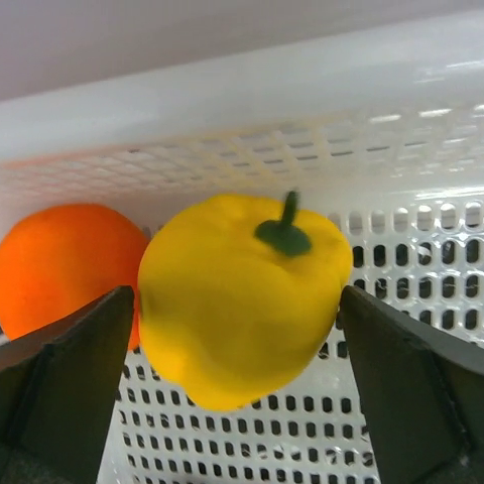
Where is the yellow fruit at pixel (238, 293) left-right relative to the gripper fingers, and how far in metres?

0.001 right

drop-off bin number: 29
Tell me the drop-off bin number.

The drop-off bin number is 29.

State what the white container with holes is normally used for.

Holding or storing items

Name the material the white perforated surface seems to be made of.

White plastic

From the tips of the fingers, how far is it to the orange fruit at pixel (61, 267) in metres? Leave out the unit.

0.070

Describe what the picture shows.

A yellow bell pepper with a green stem sits beside a round orange item in a white perforated container, with dark gripper fingers on either side.

